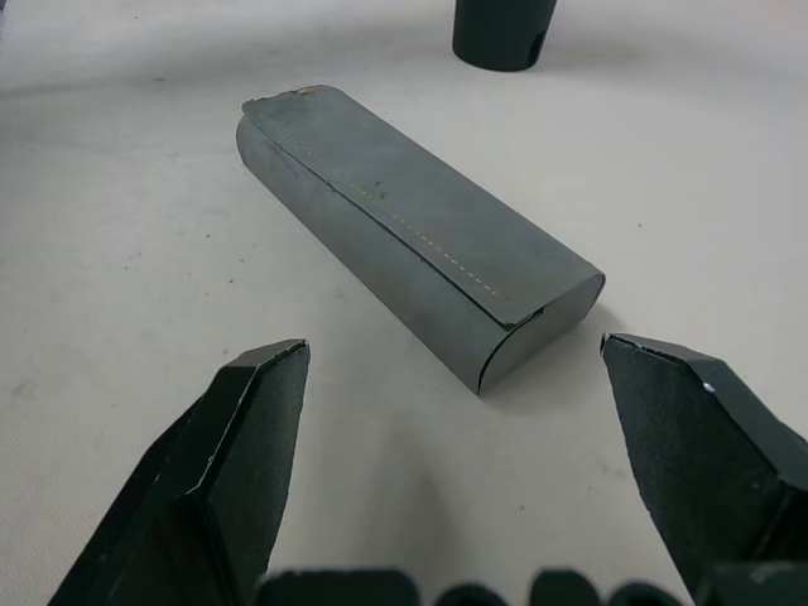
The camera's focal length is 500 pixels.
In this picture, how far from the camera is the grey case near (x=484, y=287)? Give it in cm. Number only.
13.2
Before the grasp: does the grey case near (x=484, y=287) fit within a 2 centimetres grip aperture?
No.
